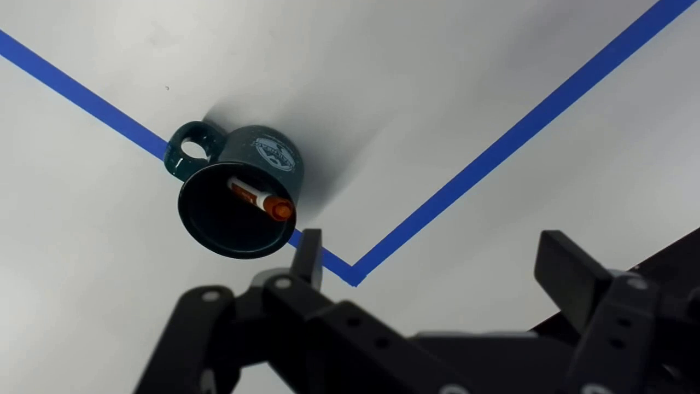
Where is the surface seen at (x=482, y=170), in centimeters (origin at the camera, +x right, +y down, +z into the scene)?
(13.7, -3.0, 42.8)

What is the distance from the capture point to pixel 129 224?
0.483 m

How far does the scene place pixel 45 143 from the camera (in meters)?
0.428

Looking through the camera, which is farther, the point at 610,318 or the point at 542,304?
the point at 542,304

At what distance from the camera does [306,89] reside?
1.277 ft

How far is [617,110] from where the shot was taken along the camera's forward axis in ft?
1.283

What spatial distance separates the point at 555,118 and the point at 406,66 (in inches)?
6.22

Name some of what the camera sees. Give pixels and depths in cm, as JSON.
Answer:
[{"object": "table", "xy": [394, 81], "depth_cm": 38.2}, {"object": "mug", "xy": [246, 145], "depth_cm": 36.5}, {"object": "marker", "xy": [261, 199], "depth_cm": 34.5}]

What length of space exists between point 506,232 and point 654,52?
0.731 ft

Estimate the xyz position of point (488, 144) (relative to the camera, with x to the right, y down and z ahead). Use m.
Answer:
(0.139, -0.056, 0.413)

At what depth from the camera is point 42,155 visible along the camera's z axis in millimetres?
436

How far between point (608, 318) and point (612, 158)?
393 millimetres

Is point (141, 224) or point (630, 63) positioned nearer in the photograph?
point (630, 63)

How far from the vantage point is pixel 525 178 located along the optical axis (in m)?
0.432

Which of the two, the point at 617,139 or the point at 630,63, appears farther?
the point at 617,139

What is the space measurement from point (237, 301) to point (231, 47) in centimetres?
31.8

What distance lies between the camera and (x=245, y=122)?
408 millimetres

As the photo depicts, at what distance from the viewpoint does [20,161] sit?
44.1 centimetres
